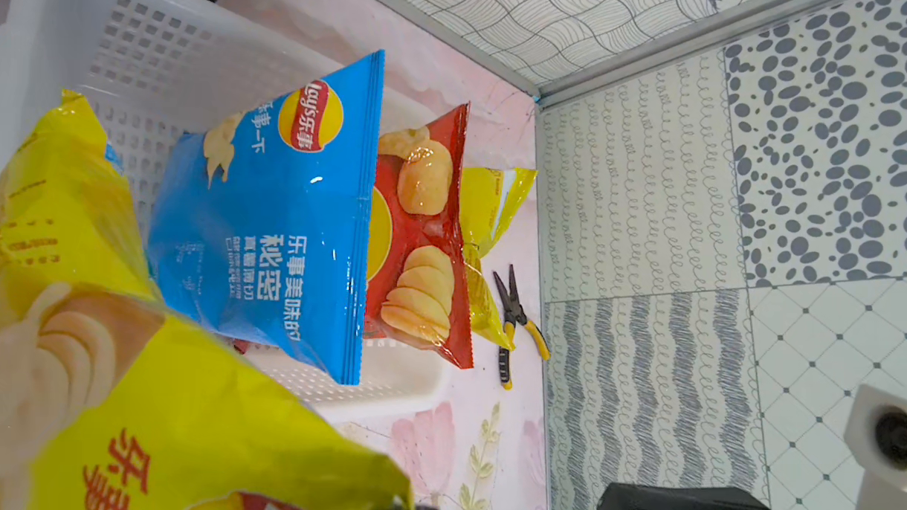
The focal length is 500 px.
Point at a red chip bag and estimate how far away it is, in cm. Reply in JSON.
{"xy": [418, 294], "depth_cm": 33.6}
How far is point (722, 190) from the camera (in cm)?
66.5
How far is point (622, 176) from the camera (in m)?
0.768
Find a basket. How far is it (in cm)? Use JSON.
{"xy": [105, 33], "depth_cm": 32.0}
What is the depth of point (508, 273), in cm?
71.8
